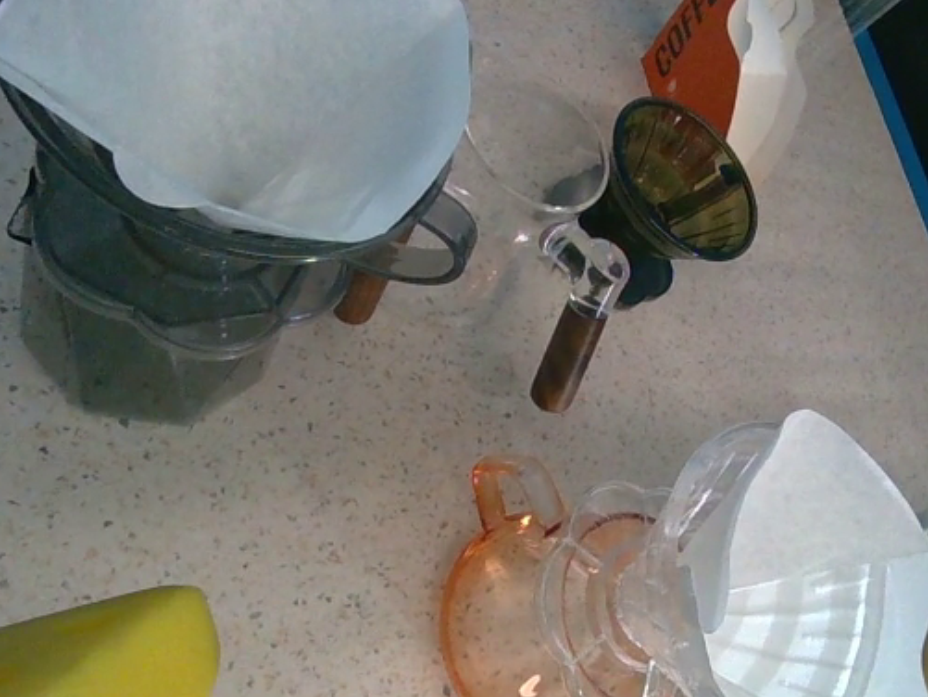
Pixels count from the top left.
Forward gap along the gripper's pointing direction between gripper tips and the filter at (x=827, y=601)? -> 9.5 centimeters.
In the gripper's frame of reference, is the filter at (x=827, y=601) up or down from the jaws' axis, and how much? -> Down by 9.0 centimeters.
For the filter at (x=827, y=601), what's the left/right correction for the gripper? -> Right by 7.9 centimeters.
